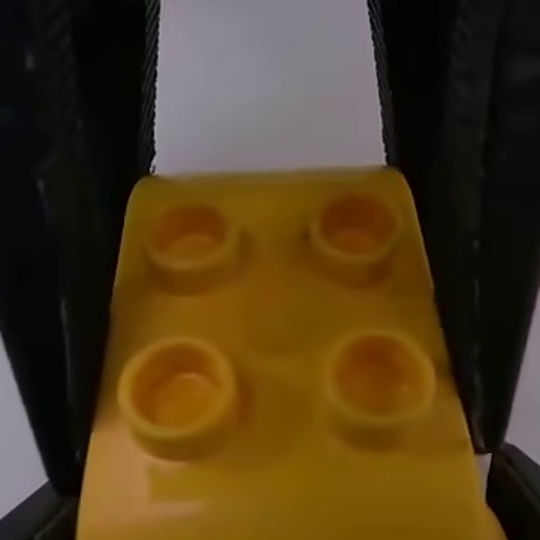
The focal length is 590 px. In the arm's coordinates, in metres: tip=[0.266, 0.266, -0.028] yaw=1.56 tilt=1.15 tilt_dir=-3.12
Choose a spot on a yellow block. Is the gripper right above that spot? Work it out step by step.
Yellow block: pixel (281, 462)
Spot straight below the gripper: (302, 483)
Error right in the picture ≈ 0.001 m
Error up in the picture ≈ -0.014 m (measured parallel to the ground, though from here the point appears above the landing spot)
Picture right, in the arm's axes = (cos(yaw), sin(yaw)) = (cos(1.56), sin(1.56)) = (0.011, 1.000)
Picture up, in the arm's axes = (-sin(yaw), cos(yaw)) = (-1.000, 0.011)
Move = error right × picture right + error up × picture up = 0.001 × (0.011, 1.000) + (-0.014) × (-1.000, 0.011) = (0.014, 0.001) m
Goal = tip + move = (0.266, 0.266) + (0.014, 0.001) = (0.280, 0.267) m
Distance to move = √(0.014² + 0.001²) = 0.014 m
Lined up (within 0.02 m)? 0.014 < 0.02, so yes
